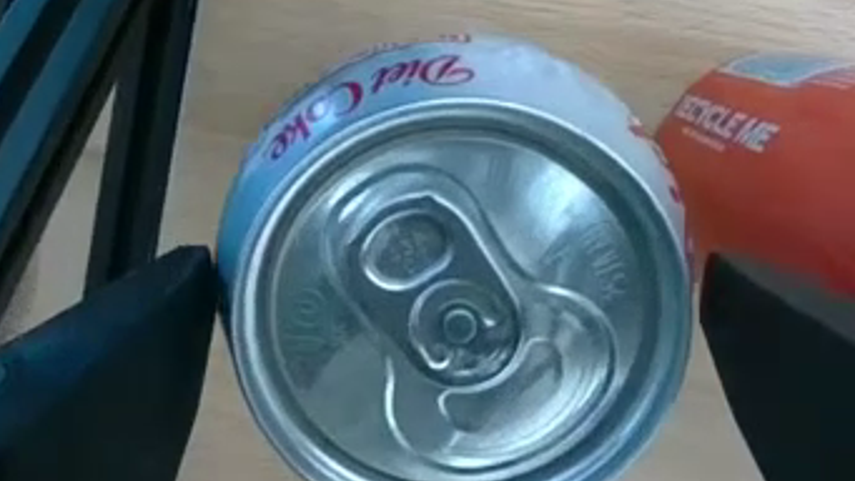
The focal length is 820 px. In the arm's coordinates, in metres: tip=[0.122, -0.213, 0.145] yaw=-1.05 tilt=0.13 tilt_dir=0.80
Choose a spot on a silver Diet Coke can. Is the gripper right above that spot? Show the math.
Silver Diet Coke can: at (452, 276)
Where the gripper would land: (460, 282)
Offset right in the image: about -0.002 m
Offset up in the image: about 0.005 m
Image right, in the arm's axes = (cos(yaw), sin(yaw)) = (cos(-1.05), sin(-1.05)) = (0.498, -0.867)
Image up, in the arm's axes = (-sin(yaw), cos(yaw)) = (0.867, 0.498)
Move = offset right * image right + offset up * image up = -0.002 * (0.498, -0.867) + 0.005 * (0.867, 0.498) = (0.003, 0.004) m
New position = tip + move = (0.122, -0.213) + (0.003, 0.004) = (0.125, -0.209) m
Length of the move = sqrt(0.003^2 + 0.004^2) = 0.005 m
Lined up (within 0.02 m)? 0.005 < 0.02, so yes
